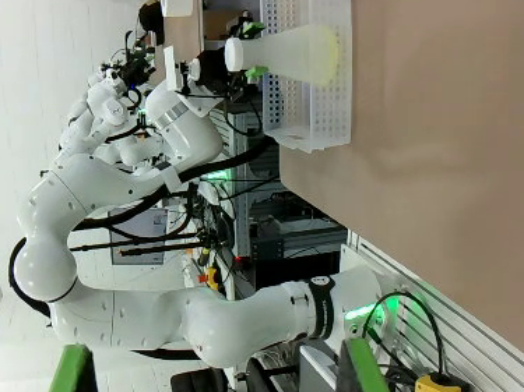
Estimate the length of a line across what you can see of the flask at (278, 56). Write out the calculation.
Real span ≈ 17.6 cm
Endpoints: (225, 56), (340, 56)
Apparent span = 340 - 225 = 115 px
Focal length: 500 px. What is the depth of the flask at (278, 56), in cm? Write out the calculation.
Distance = focal length · real span / apparent span = 500 · 17.6 / 115 = 76.5 cm
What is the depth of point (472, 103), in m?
0.48
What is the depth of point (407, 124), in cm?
60.8
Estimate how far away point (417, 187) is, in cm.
60.6
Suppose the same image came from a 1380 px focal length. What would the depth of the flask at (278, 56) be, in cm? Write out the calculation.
Distance = focal length · real span / apparent span = 1380 · 17.6 / 115 = 211.2 cm
